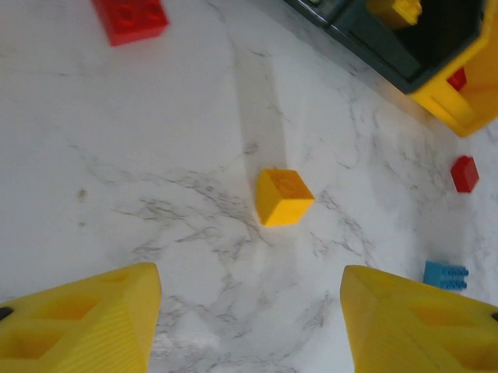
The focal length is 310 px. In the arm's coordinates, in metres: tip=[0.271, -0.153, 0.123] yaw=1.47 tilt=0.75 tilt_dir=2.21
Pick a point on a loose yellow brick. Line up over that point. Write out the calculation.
Loose yellow brick: at (284, 196)
Going straight down, the gripper lands at: (148, 225)
Offset right in the image ≈ 0.084 m
Offset up in the image ≈ 0.018 m
Image right, in the arm's axes = (cos(yaw), sin(yaw)) = (cos(1.47), sin(1.47)) = (0.101, 0.995)
Image up, in the arm's axes = (-sin(yaw), cos(yaw)) = (-0.995, 0.101)
Move = offset right * image right + offset up * image up = 0.084 * (0.101, 0.995) + 0.018 * (-0.995, 0.101) = (-0.009, 0.085) m
New position = tip + move = (0.271, -0.153) + (-0.009, 0.085) = (0.262, -0.068) m
Distance to move = sqrt((-0.009)^2 + 0.085^2) = 0.085 m
Lined up already (within 0.02 m)? 0.085 >= 0.02, so no
